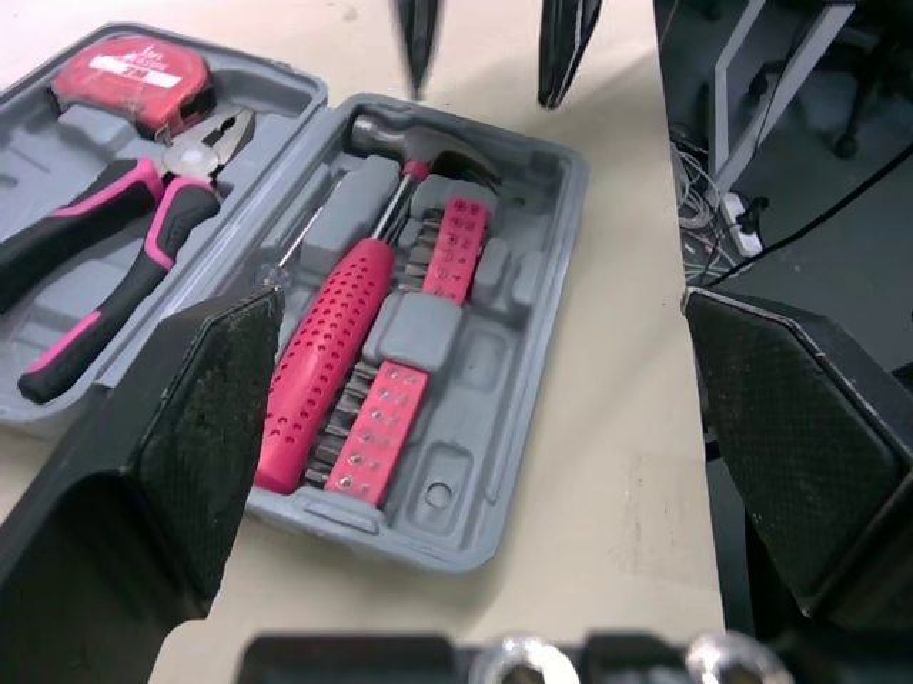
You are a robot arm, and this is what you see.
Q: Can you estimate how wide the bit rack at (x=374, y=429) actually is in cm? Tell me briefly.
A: 1.7 cm or so.
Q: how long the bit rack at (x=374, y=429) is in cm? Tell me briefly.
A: Estimated 4.4 cm.
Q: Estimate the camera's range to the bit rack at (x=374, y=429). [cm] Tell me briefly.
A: Roughly 17.0 cm.
